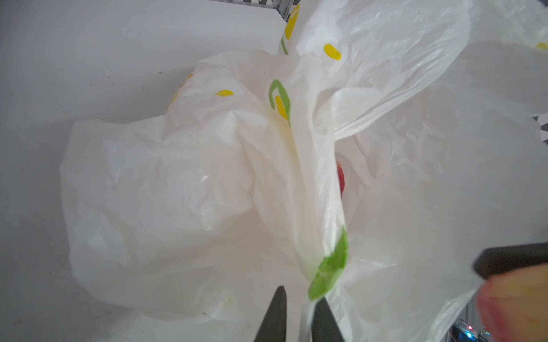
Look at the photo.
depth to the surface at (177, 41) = 11.1 in.
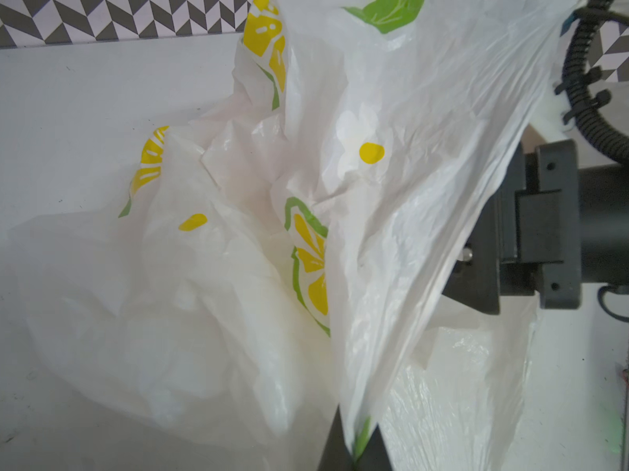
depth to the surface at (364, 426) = 2.7 in.
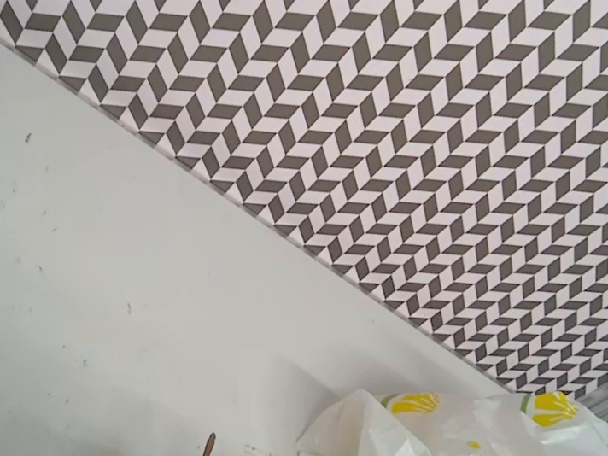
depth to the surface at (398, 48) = 23.2 in.
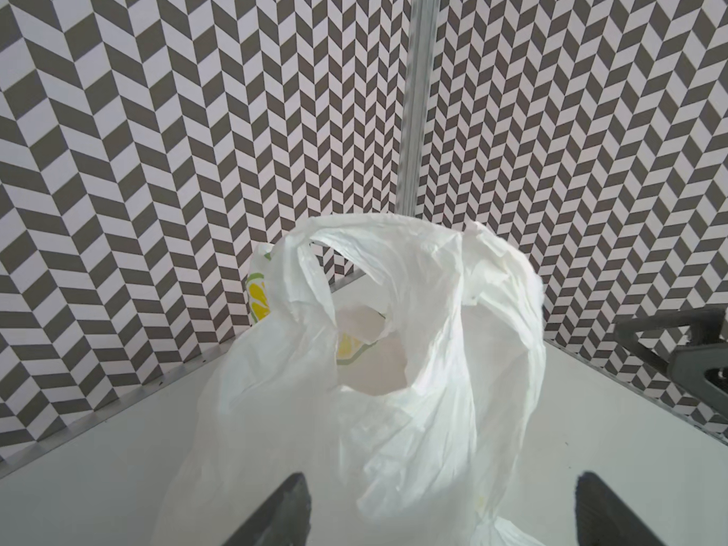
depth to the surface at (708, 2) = 13.3 in.
